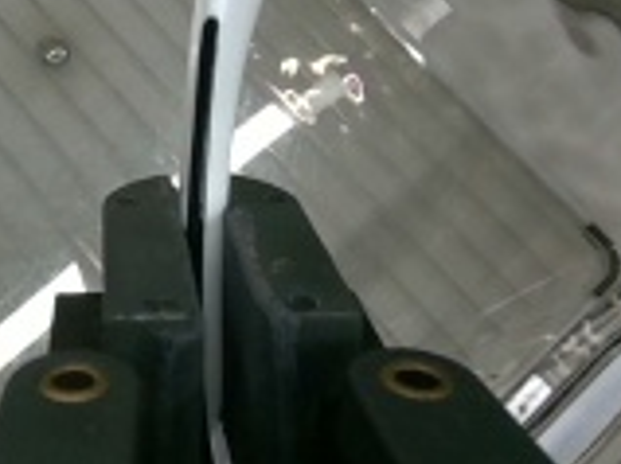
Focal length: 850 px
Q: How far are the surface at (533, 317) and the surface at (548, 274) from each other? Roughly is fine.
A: Measured point to point, the surface at (533, 317) and the surface at (548, 274) are 1 centimeter apart.
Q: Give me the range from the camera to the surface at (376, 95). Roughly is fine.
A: Along the camera's viewing axis, the surface at (376, 95) is 22 centimeters out.
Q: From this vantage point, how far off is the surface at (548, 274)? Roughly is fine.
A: Relative to the camera, the surface at (548, 274) sits at a depth of 22 centimeters.
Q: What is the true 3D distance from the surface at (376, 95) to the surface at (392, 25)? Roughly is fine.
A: The vector from the surface at (376, 95) to the surface at (392, 25) has a length of 2 centimeters.
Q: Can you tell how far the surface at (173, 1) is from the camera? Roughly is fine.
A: In this image, the depth of the surface at (173, 1) is roughly 21 centimeters.
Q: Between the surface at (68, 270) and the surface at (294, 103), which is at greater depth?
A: Of the pair the surface at (68, 270) and the surface at (294, 103), the one farther out is the surface at (294, 103).
